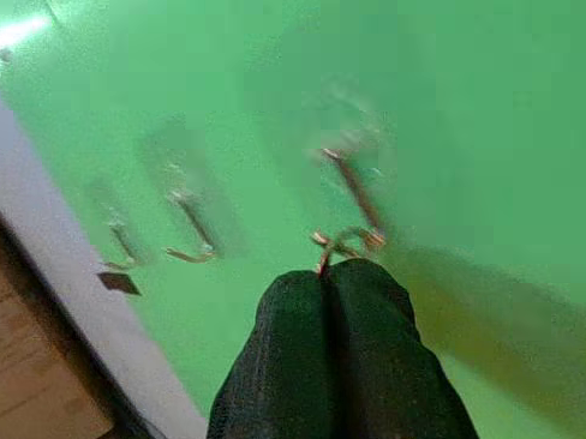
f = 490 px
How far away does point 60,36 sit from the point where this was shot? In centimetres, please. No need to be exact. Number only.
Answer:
19
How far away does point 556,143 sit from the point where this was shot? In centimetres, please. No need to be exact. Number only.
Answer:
7
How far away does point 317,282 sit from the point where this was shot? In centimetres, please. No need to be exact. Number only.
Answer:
9
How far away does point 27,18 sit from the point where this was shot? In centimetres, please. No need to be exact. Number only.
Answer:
21
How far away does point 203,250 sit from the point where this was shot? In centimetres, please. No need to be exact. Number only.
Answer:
19
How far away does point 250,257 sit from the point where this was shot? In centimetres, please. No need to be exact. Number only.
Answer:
17
